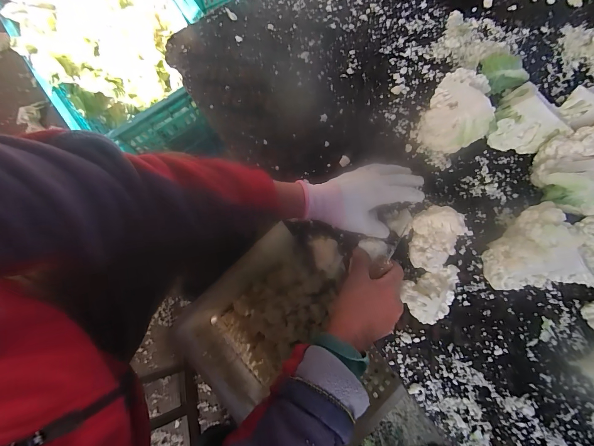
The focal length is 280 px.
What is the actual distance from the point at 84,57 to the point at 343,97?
58.8cm

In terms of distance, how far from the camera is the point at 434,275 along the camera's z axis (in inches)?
15.97

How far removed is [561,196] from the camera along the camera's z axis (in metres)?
0.393

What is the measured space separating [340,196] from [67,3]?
0.730 m

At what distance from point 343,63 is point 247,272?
20.55 inches

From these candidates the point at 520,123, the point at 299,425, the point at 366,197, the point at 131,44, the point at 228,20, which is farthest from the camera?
the point at 131,44

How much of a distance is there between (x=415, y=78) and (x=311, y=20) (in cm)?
22.4

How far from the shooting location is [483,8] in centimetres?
53.4

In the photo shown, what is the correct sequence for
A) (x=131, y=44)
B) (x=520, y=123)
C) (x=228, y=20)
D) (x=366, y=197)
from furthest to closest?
(x=131, y=44) → (x=228, y=20) → (x=520, y=123) → (x=366, y=197)

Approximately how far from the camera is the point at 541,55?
1.672ft

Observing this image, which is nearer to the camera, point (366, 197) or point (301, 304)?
point (366, 197)

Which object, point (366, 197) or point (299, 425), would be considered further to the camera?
point (366, 197)

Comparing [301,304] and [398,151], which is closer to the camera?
[398,151]

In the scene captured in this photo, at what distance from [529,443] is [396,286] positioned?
28.9 centimetres

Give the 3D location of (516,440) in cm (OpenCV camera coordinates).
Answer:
(30.0, 29.7, 38.8)

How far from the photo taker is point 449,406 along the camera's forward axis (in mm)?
397

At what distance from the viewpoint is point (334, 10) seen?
53.6 centimetres

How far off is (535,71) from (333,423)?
2.110 ft

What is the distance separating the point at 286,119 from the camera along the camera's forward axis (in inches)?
19.12

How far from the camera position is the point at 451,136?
40.9 cm

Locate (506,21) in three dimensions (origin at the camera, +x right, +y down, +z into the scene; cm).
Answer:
(38.7, -37.3, 52.4)

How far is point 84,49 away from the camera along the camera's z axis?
62.1 centimetres

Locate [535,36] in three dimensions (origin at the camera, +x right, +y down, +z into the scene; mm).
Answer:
(435, -341, 519)
